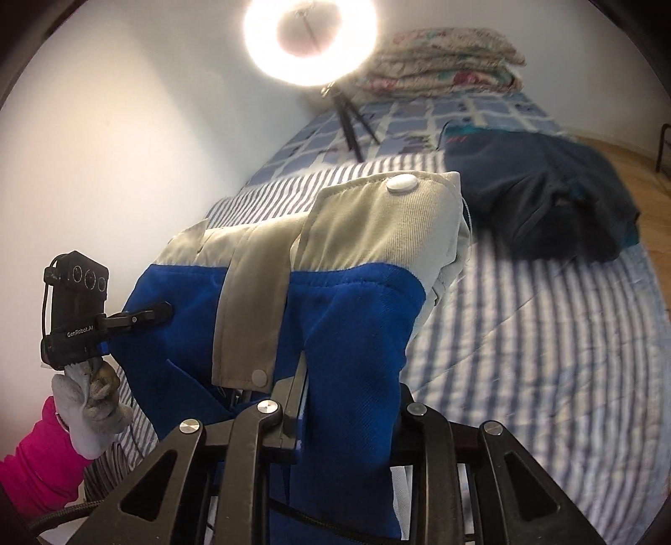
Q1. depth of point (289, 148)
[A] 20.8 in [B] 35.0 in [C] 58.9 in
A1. B

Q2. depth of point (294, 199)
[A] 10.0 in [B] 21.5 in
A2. B

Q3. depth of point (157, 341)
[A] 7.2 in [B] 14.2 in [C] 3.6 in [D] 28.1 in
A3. A

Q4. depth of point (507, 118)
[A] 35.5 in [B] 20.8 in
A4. B

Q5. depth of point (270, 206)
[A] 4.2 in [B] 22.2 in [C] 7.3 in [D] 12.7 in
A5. B

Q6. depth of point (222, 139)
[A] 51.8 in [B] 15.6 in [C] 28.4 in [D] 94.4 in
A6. C

